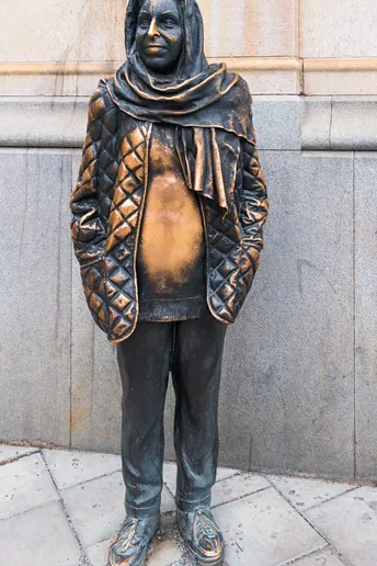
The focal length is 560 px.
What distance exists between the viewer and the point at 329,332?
12.2 ft

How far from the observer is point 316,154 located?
3.67 m

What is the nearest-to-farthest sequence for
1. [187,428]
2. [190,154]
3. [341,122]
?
[190,154], [187,428], [341,122]

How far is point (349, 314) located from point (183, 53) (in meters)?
2.07

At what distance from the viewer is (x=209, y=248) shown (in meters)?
2.56

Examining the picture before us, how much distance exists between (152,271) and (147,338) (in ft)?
1.07

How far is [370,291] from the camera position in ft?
12.1

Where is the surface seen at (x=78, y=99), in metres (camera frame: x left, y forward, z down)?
(0.78, 3.98, -1.30)

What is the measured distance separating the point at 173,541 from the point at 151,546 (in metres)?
0.13

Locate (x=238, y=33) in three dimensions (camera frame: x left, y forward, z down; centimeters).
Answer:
(-33, 369, -163)

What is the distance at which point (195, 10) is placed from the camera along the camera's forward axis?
94.1 inches

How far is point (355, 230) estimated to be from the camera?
144 inches

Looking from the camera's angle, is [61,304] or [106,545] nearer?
[106,545]

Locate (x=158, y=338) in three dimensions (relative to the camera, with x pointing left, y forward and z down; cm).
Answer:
(14, 263, 26)

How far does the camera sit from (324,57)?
3.74 meters

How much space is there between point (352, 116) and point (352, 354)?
5.10ft

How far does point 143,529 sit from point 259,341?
1.46 metres

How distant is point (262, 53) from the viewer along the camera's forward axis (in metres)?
3.68

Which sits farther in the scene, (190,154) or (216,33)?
(216,33)

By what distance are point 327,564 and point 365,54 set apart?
10.1 feet

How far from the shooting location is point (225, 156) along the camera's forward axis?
2.47 meters

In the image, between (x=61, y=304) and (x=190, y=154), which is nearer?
(x=190, y=154)

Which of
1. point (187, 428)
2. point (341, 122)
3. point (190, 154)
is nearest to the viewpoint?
point (190, 154)
